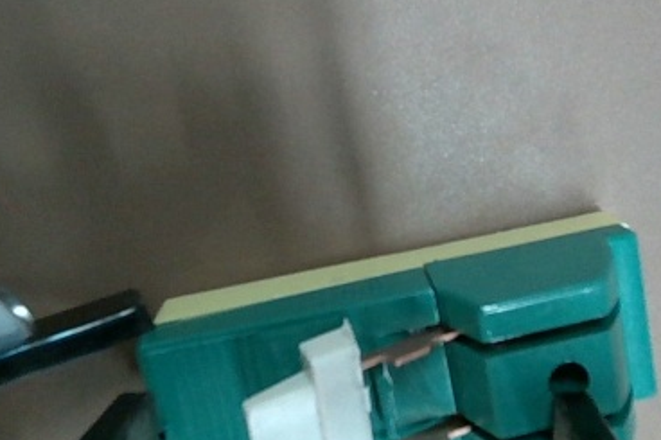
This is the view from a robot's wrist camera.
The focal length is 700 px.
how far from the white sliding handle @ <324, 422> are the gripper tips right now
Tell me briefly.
Close to 2.4 cm.
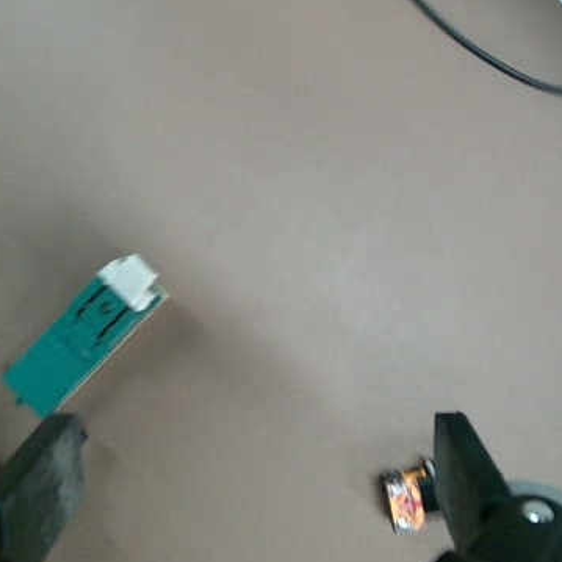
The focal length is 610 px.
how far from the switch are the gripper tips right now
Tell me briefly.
Close to 29.3 cm.
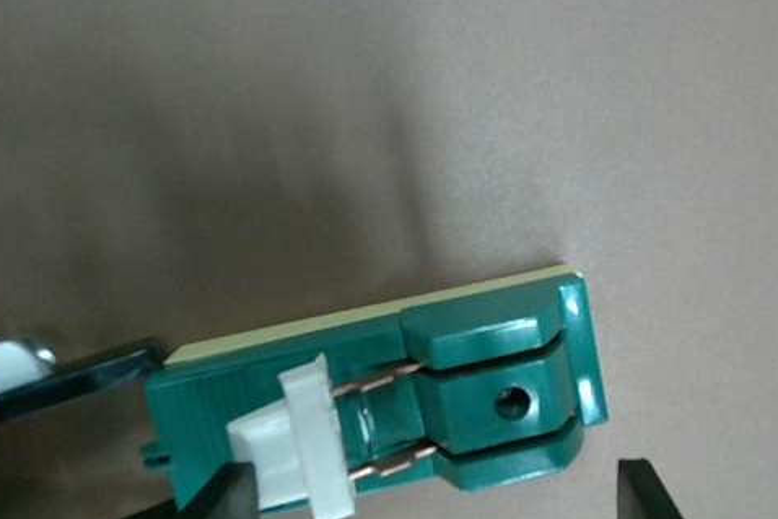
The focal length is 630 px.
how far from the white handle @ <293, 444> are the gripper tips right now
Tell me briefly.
Close to 3.9 cm.
